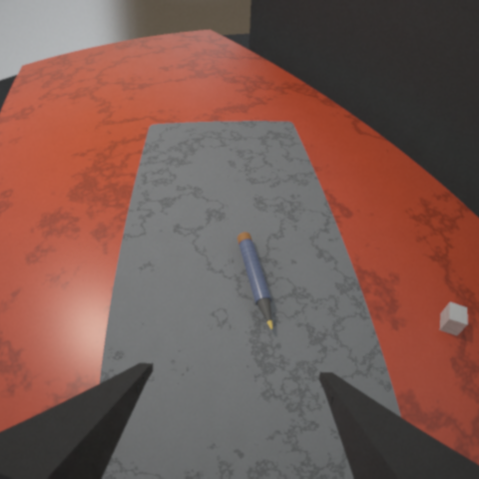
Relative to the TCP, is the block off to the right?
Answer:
Yes
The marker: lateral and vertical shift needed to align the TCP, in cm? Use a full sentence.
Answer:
The lateral and vertical move bringing the gripper in line with the marker is 1.5 cm right and 2.6 cm up.
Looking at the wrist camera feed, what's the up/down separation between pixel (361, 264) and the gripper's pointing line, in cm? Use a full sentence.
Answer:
In the gripper frame, the vertical correction needed to align with pixel (361, 264) is 3.1 cm up.
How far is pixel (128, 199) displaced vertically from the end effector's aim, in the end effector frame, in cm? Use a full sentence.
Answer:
Viewed through the wrist-mounted camera, pixel (128, 199) is displaced vertically from the gripper's boresight by 10.4 cm up.
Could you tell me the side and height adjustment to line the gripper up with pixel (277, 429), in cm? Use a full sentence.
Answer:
The gripper is lined up with pixel (277, 429) once it moves 3.0 cm right and 7.8 cm down.
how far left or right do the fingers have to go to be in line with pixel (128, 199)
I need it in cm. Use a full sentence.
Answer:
The side-to-side move that centers the gripper on pixel (128, 199) is 14.0 cm left.
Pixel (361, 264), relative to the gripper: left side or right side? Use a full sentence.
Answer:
Compared with the jaws, pixel (361, 264) is off to the right.
